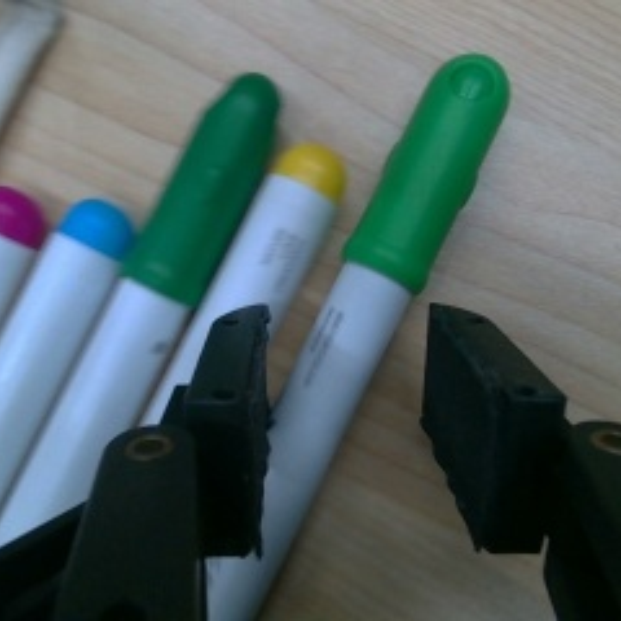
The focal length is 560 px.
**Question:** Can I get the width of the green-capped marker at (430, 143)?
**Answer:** 1.7 cm.

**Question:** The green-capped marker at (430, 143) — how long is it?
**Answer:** 4.7 cm.

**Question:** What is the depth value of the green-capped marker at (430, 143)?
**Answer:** 10.7 cm.

